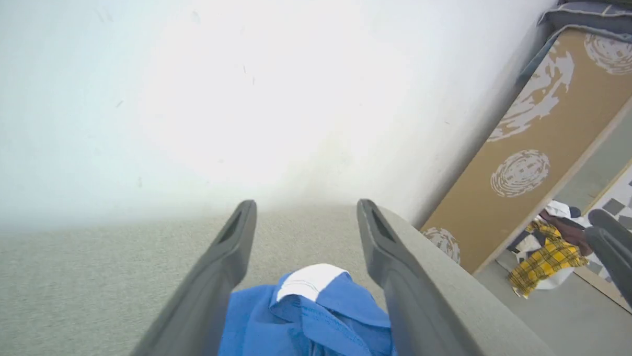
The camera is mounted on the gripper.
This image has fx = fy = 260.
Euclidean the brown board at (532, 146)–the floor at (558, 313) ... 39.2 inches
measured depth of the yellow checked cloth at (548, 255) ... 45.3 inches
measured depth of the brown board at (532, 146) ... 32.3 inches
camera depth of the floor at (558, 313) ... 48.1 inches
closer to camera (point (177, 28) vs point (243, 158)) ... Point (177, 28)
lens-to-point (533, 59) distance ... 33.2 inches
